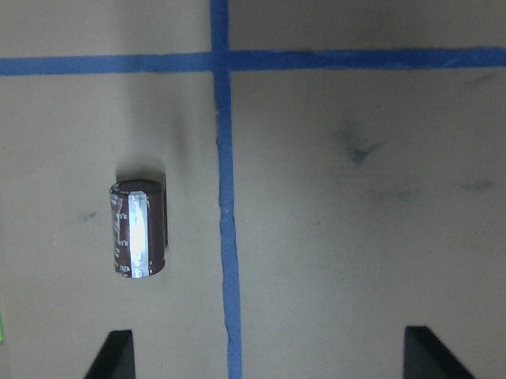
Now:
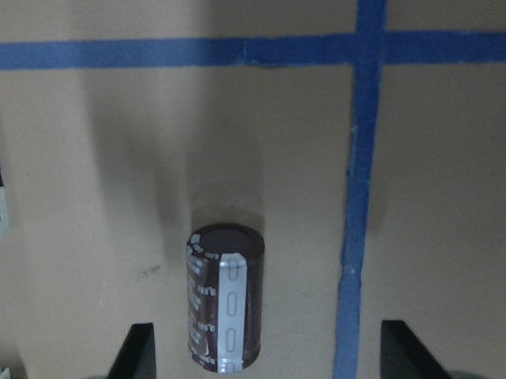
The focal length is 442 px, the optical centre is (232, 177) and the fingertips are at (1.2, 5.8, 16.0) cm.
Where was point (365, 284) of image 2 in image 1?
[237, 221]
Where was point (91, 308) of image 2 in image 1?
[47, 248]
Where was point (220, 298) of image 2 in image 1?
[130, 220]
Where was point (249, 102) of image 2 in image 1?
[150, 95]
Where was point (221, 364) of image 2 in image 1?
[134, 270]
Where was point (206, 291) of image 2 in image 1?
[121, 216]
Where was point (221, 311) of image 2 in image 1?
[132, 230]
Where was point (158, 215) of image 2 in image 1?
[94, 175]
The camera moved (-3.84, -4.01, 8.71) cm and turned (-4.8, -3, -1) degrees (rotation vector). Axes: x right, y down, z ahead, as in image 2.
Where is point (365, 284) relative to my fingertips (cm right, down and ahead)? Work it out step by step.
In image 1: (237, 221)
Lens distortion: small
Corrected for the turn = (237, 221) rotated by (4.8, 3, 1) degrees = (260, 184)
Shift in x = 260 - 365 = -105 px
Pixels from centre = 260 - 232 = 28 px
Depth = (focal length * move right - pixels from centre * move ahead) / shift = (442 * (-3.84) - 28 * 8.71) / (-105) = (-1697.28 - 243.88) / (-105) = -1941.16 / (-105) = 18.5 cm
Right of the camera = (x - centre x) * depth / focal length = (365 - 232) * 18.5 / 442 = 5.6 cm
Down from the camera = (y - centre y) * depth / focal length = (284 - 177) * 18.5 / 442 = 4.5 cm
Offset = (right, down, depth) - fingertips = (5.6, 4.5, 18.5) - (1.2, 5.8, 16.0) = (4.4, -1.3, 2.5) cm
Between the fingers? no
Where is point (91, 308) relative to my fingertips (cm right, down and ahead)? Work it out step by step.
In image 1: (47, 248)
Lens distortion: small
Corrected for the turn = (47, 248) rotated by (4.8, 3, 1) degrees = (74, 206)
Shift in y = 206 - 308 = -102 px
Pixels from centre = 206 - 177 = 29 px
Depth = (focal length * move down - pixels from centre * move ahead) / shift = (442 * (-4.01) - 29 * 8.71) / (-102) = (-1772.42 - 252.59) / (-102) = -2025.01 / (-102) = 19.9 cm
Right of the camera = (x - centre x) * depth / focal length = (91 - 232) * 19.9 / 442 = -6.3 cm
Down from the camera = (y - centre y) * depth / focal length = (308 - 177) * 19.9 / 442 = 5.9 cm
Offset = (right, down, depth) - fingertips = (-6.3, 5.9, 19.9) - (1.2, 5.8, 16.0) = (-7.5, 0.1, 3.9) cm
Between the fingers? no
